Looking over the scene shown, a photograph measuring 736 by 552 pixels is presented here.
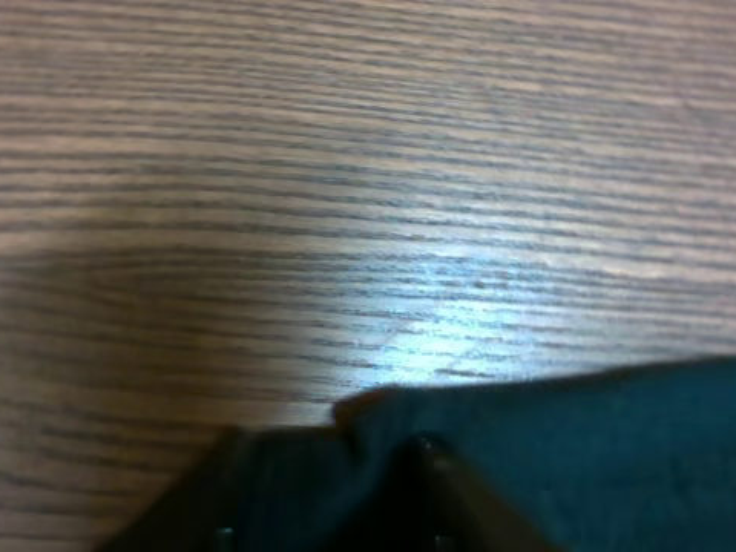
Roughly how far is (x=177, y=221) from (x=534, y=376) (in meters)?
0.082

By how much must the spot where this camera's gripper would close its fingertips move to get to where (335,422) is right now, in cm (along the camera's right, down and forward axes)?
(0.0, -0.4, 0.6)

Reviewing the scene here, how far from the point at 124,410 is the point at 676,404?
0.118m

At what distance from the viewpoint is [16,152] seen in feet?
0.325

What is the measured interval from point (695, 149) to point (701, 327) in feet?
0.136

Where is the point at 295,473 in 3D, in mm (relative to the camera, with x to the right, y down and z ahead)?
(-15, 40, 101)

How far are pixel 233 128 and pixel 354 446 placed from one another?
7.2cm

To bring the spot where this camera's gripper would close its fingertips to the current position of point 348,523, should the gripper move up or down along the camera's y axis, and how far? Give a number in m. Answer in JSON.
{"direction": "down", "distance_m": 0.017}

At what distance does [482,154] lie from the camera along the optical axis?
0.371 ft

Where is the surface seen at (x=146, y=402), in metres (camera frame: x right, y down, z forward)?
(-0.044, 0.025, 0.096)

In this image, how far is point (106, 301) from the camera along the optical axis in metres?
0.098

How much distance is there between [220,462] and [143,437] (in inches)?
1.13

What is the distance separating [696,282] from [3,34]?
162 millimetres

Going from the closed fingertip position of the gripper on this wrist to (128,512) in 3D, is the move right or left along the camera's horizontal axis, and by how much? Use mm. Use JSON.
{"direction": "left", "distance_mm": 40}

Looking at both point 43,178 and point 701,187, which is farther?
point 701,187

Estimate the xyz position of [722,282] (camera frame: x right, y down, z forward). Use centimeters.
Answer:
(8.0, 0.2, 11.7)

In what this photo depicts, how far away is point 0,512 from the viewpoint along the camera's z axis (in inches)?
3.54

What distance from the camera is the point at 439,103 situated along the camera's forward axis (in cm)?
11.3

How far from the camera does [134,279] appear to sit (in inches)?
3.90

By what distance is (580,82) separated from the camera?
11.9 centimetres

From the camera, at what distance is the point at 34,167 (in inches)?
3.91

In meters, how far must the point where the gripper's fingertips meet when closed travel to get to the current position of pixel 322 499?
0.014

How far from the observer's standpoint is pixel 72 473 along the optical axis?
9.3 cm
